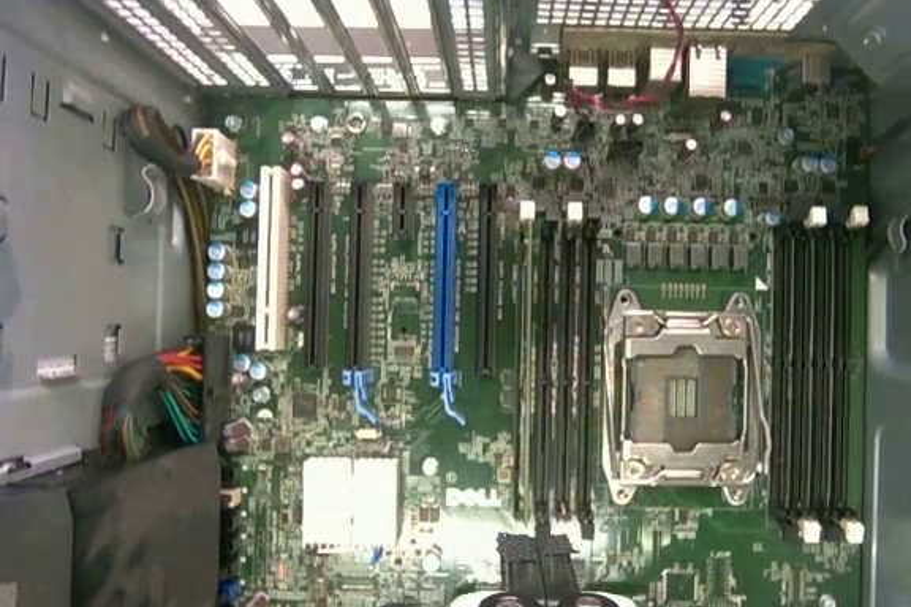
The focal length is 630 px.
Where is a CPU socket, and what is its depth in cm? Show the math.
Pixel: (687, 426)
Opposite edges: (686, 312), (686, 486)
Size in pixels = 486 - 312 = 174 px
Actual size ≈ 8.4 cm
Distance from the camera = focal length * actual size / size in pixels = 630 * 8.4 / 174 = 30.4 cm
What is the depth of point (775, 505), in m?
0.300
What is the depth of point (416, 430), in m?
0.303
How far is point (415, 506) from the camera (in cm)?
30.2
